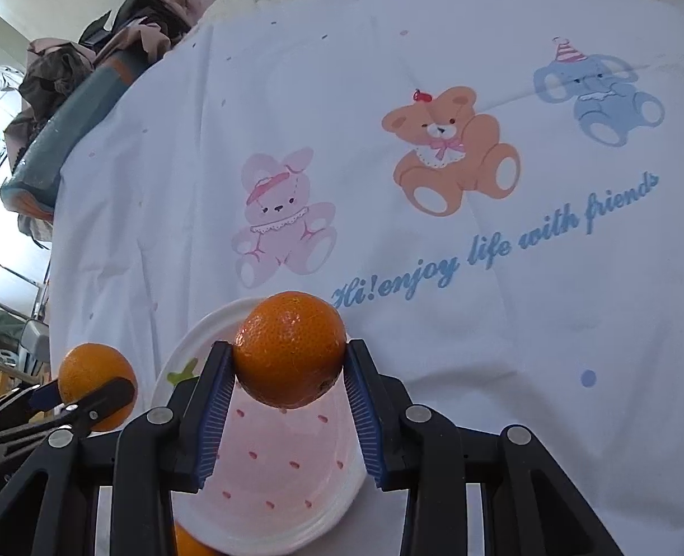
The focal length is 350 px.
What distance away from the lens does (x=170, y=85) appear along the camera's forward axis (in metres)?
0.512

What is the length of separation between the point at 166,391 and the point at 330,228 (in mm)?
202

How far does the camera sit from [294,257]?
11.52 inches

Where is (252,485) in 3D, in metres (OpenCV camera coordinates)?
(-0.061, 0.158, 0.220)

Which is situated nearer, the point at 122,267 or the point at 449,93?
the point at 449,93

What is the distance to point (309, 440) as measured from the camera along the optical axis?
22.4 centimetres

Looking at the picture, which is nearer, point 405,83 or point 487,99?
point 487,99

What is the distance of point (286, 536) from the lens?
176 mm

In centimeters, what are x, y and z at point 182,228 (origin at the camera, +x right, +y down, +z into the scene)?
(-18.2, -5.6, 36.3)

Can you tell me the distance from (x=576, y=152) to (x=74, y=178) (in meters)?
0.628

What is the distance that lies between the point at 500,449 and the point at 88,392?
0.719 feet

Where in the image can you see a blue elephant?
(593, 97)

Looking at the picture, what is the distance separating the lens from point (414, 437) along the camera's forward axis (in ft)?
0.253

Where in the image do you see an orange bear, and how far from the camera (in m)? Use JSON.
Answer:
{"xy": [451, 148], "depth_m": 0.260}

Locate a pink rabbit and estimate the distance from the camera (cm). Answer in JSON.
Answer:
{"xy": [282, 221], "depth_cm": 31.5}

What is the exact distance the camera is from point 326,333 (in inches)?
4.57

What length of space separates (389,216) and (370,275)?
0.049 metres

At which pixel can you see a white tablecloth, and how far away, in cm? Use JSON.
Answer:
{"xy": [498, 367], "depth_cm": 18.5}

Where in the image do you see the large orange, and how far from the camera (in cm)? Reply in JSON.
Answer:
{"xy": [96, 379], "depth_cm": 17.0}

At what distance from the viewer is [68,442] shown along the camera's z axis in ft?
0.181

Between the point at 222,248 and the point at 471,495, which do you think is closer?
the point at 471,495

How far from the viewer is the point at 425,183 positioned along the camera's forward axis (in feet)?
0.848
